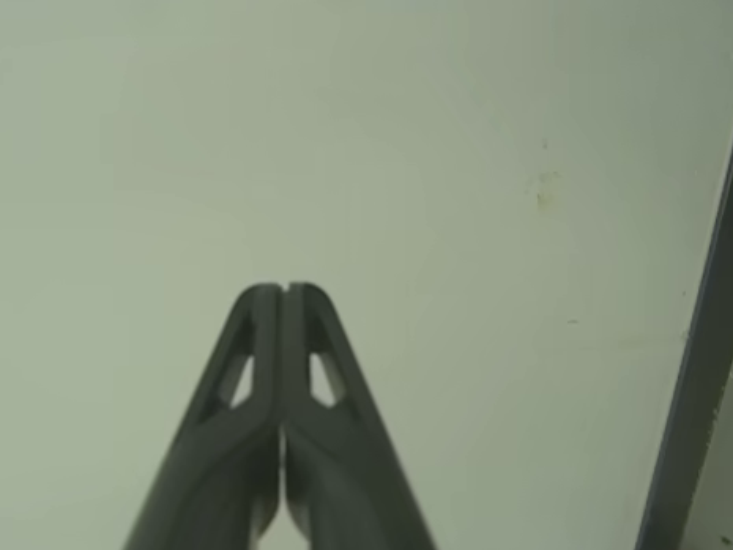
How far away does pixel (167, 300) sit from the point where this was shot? 24.1 in
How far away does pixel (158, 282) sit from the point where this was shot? 23.7 in
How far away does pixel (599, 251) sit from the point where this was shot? 26.5 in
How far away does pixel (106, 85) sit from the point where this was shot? 20.6 in
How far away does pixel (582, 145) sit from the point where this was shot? 24.5 in
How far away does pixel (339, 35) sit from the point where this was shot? 21.4 in
